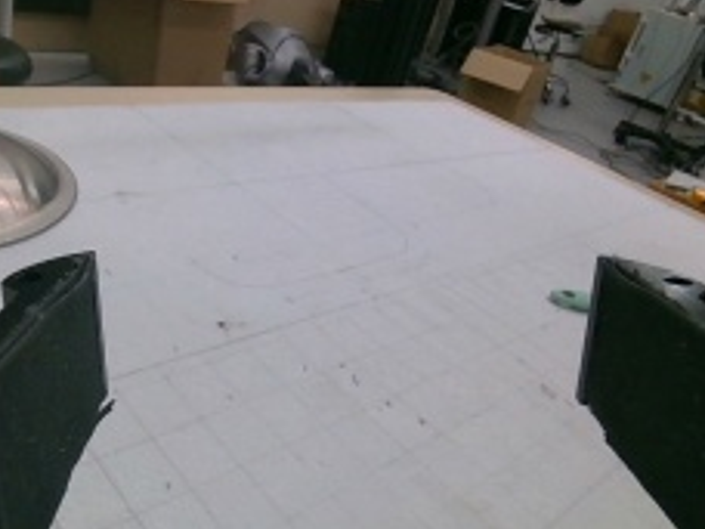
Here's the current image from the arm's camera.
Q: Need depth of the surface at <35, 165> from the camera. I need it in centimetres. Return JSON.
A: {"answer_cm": 34.7}
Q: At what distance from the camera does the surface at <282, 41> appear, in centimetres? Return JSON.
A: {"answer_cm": 255.4}
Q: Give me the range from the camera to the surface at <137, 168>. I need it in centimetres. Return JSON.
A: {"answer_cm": 38.9}
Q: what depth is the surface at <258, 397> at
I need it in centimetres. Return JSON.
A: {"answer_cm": 25.0}
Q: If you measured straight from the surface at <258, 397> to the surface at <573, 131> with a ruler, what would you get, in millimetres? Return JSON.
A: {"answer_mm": 3654}
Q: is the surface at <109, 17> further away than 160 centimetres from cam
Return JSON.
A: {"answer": true}
